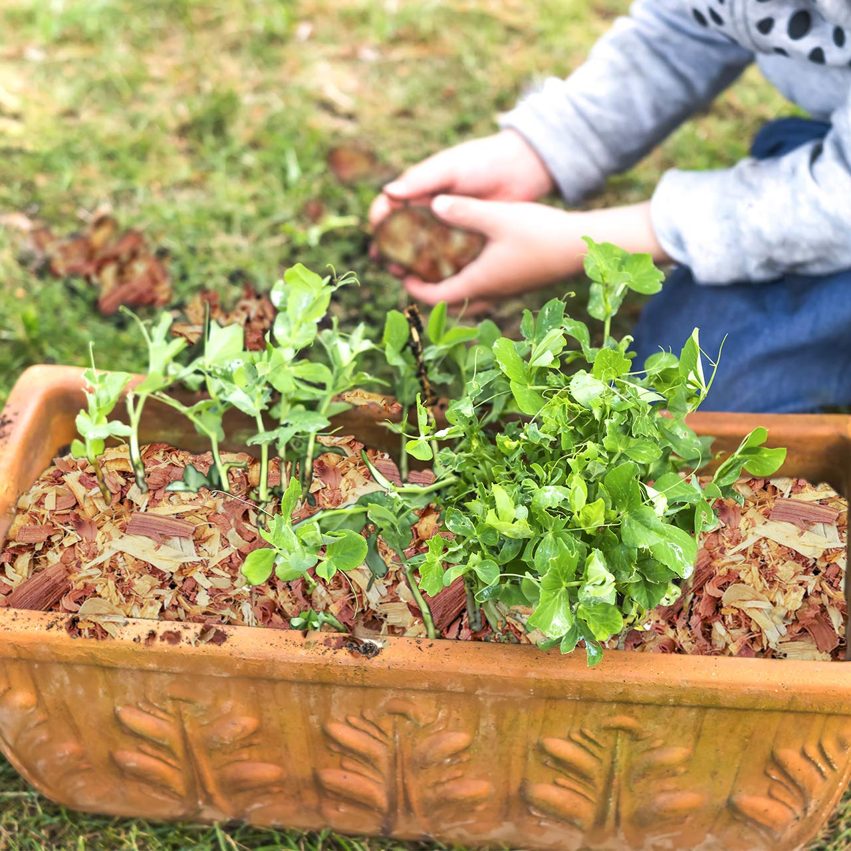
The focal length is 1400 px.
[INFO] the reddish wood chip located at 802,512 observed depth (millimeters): 766
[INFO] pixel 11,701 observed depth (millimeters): 721
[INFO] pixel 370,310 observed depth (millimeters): 1097
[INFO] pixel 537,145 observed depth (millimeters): 1038
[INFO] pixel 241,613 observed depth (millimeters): 742
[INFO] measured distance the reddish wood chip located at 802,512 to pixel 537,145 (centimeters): 39
